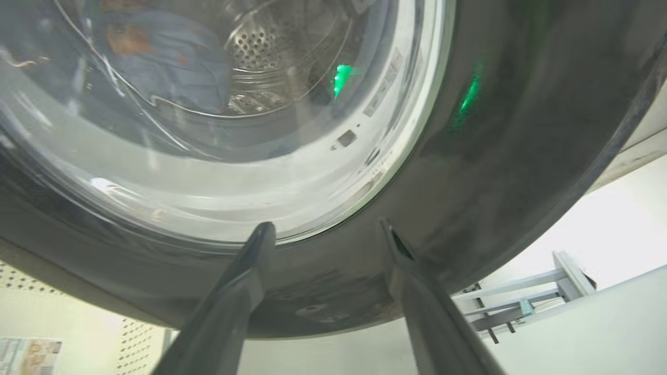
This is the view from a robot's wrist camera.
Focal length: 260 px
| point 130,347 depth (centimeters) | 36.4 |
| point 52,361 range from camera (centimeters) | 31.5 |
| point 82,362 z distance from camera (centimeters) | 33.7 |
